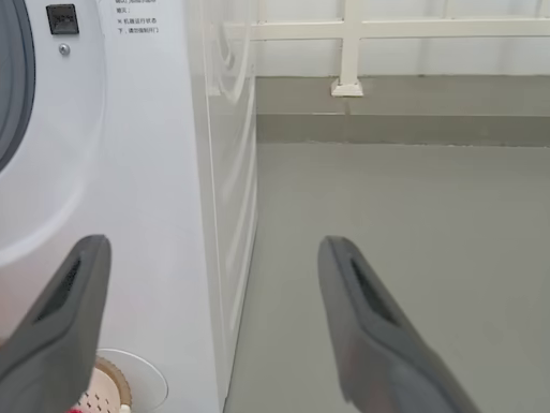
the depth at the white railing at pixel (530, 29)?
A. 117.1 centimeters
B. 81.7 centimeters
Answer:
A
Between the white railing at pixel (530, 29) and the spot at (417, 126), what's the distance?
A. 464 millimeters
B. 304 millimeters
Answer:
B
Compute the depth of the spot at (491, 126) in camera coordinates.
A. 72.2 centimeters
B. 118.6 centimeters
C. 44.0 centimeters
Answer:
B
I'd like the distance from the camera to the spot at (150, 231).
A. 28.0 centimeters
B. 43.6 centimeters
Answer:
B
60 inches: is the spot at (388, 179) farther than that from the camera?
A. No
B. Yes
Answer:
A
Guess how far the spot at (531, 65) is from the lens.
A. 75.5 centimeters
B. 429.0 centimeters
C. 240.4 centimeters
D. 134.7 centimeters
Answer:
D
